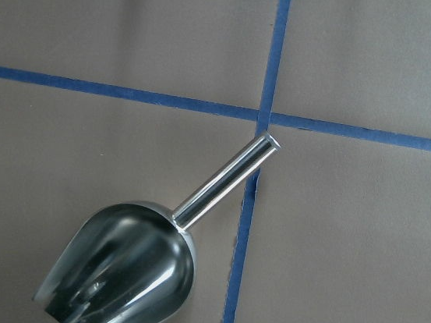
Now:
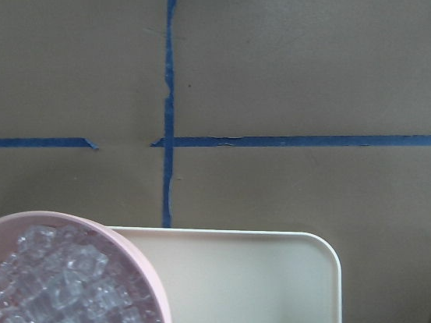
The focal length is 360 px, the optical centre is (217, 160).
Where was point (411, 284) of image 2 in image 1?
[42, 232]
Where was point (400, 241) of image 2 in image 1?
[40, 187]
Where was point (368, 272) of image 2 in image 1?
[2, 214]
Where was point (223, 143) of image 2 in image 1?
out of view
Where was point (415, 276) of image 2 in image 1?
[47, 225]
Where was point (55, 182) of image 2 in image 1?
out of view
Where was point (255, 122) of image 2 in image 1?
out of view
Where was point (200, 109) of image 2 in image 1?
out of view
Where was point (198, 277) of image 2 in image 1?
out of view
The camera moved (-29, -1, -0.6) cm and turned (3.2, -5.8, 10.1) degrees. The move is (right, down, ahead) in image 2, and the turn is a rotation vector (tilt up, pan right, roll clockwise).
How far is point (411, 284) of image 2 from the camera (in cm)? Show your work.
In image 1: (42, 232)
Lens distortion: small
Without the rotation = (42, 232) rotated by (-3.2, 5.8, -10.1) degrees = (99, 276)
Shift in x = 99 − 411 = -312 px
Pixels from centre = 99 − 217 = -118 px
Depth = (focal length × move right − pixels from centre × move ahead) ÷ shift = (360 × (-29) − (-118) × (-0.6)) ÷ (-312) = (-10440 − 70.8) ÷ (-312) = -10510.8 ÷ (-312) = 33.7 cm
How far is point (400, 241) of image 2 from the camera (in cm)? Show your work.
In image 1: (40, 187)
Lens distortion: small
Without the rotation = (40, 187) rotated by (-3.2, 5.8, -10.1) degrees = (91, 232)
Shift in x = 91 − 400 = -309 px
Pixels from centre = 91 − 217 = -126 px
Depth = (focal length × move right − pixels from centre × move ahead) ÷ shift = (360 × (-29) − (-126) × (-0.6)) ÷ (-309) = (-10440 − 75.6) ÷ (-309) = -10515.6 ÷ (-309) = 34.0 cm
